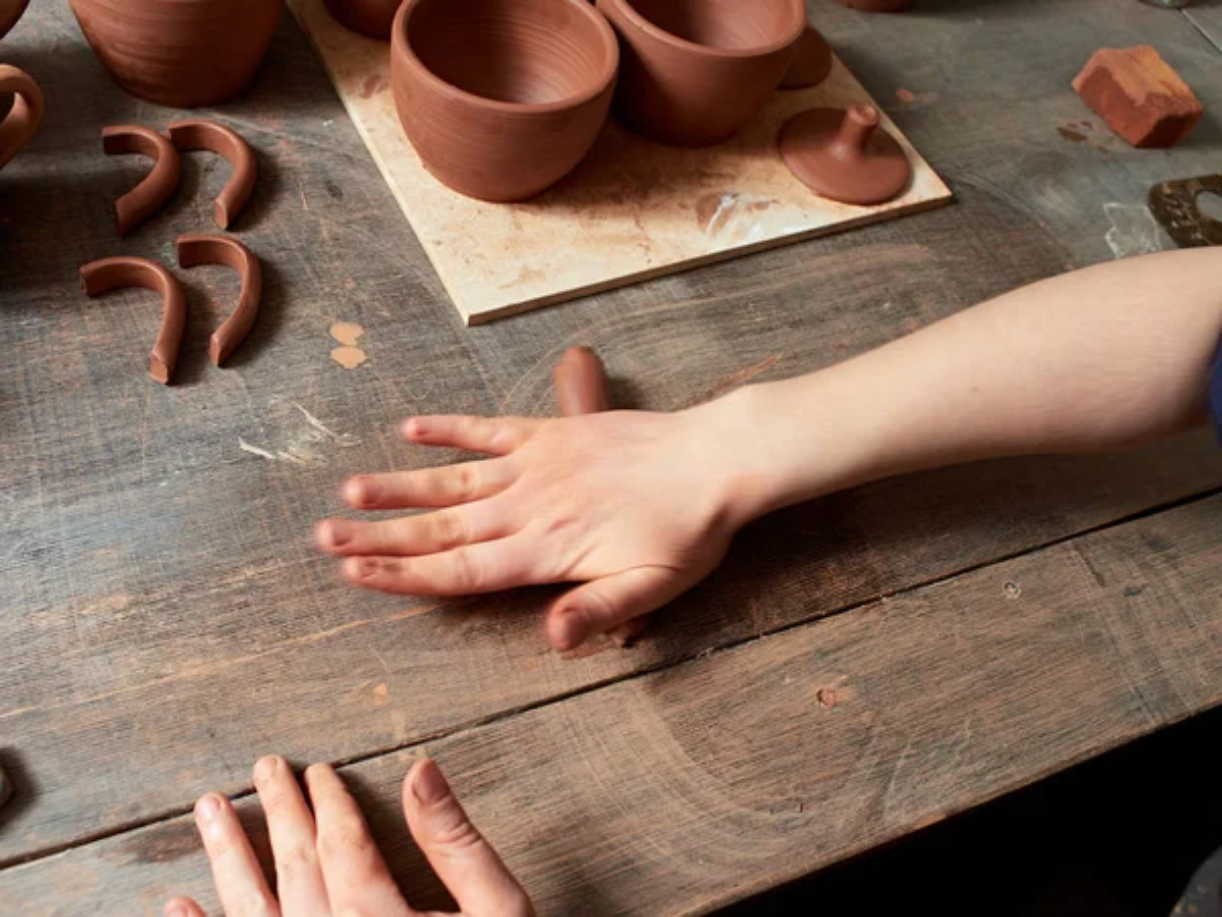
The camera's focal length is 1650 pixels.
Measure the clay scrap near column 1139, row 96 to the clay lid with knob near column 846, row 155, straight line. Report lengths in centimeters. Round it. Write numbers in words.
Eighteen centimetres.
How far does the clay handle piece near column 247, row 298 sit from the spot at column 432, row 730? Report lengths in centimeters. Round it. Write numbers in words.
Twenty-one centimetres.
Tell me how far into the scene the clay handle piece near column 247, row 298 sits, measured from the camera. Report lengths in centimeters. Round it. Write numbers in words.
Seventy centimetres.
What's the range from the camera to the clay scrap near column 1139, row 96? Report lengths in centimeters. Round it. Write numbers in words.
Eighty-eight centimetres.
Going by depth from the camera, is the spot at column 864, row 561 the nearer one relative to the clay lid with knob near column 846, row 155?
Yes.
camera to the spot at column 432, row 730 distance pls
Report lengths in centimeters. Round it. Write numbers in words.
Sixty-two centimetres.
